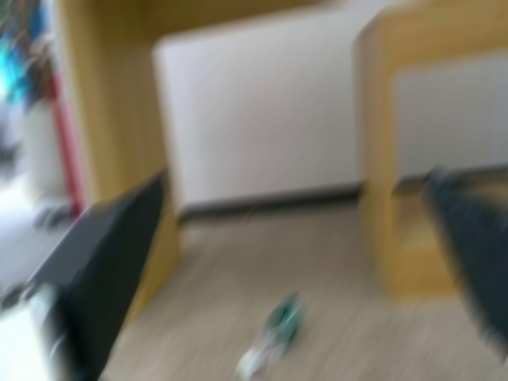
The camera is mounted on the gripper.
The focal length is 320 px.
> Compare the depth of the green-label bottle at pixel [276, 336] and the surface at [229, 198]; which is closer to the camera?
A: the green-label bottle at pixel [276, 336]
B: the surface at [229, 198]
A
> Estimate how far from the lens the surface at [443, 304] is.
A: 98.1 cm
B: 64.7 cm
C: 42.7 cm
B
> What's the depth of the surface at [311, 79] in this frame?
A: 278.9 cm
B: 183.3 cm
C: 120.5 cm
C
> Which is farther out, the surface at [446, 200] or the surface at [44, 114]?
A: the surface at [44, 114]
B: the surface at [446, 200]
A
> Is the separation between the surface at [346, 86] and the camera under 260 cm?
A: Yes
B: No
A
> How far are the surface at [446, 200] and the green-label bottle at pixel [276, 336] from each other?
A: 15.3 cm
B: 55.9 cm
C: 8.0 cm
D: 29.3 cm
B
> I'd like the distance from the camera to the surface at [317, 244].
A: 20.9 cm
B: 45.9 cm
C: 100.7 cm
C
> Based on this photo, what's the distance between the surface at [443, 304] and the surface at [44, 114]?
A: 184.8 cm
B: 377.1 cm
A
